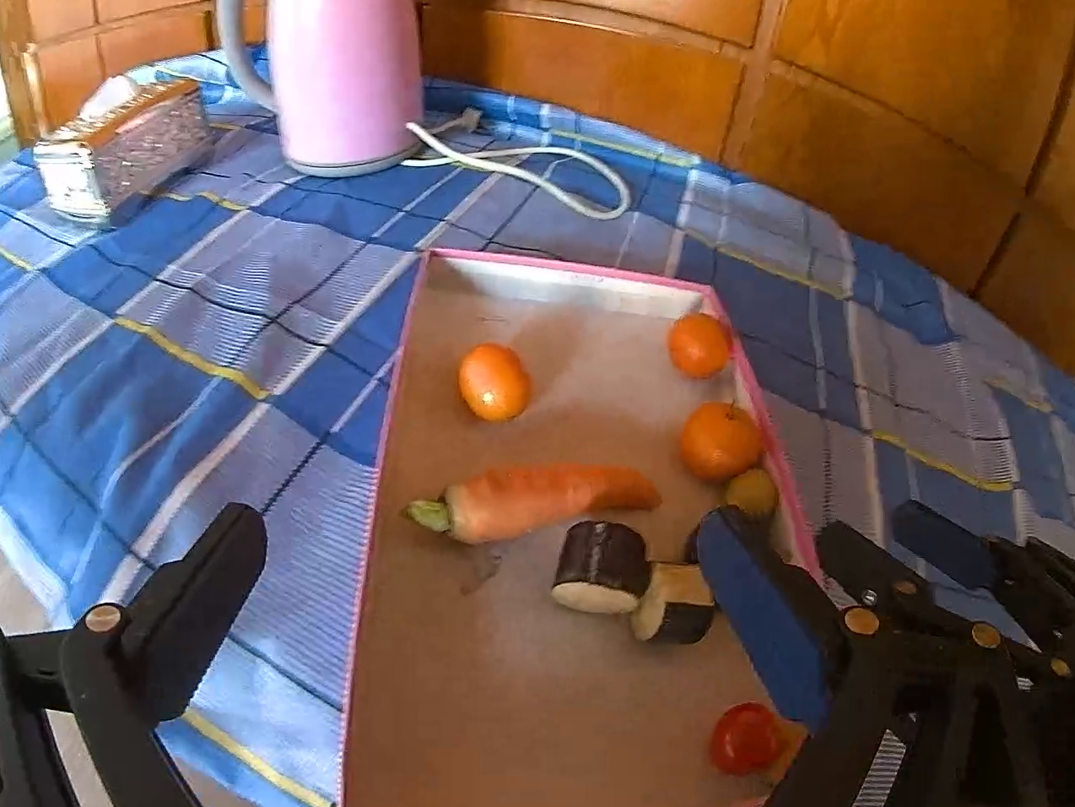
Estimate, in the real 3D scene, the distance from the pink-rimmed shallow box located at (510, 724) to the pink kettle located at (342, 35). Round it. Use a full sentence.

Between the pink-rimmed shallow box located at (510, 724) and the pink kettle located at (342, 35), the distance is 48 cm.

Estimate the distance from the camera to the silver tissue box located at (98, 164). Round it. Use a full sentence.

From where the picture was taken, the silver tissue box located at (98, 164) is about 35 cm away.

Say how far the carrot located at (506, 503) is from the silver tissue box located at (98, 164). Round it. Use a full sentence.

In the real scene, the carrot located at (506, 503) and the silver tissue box located at (98, 164) are separated by 45 cm, point to point.

